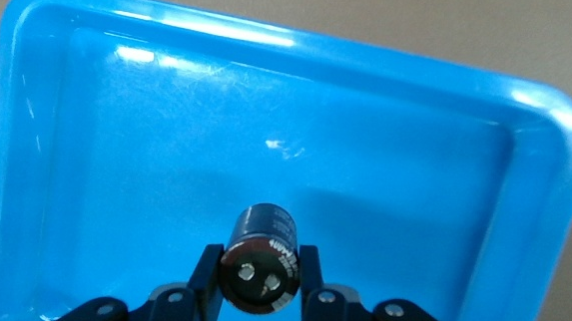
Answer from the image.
[request] Ignore everything else; how wide is the capacitor? Answer in a sentence.
[reply] I'd say 2.7 cm.
[request] the depth at the blue tray? Answer in a sentence.
[reply] The depth is 24.9 cm.
[request] i need the depth for the capacitor
Tell me briefly.
[reply] Somewhere near 13.7 cm.
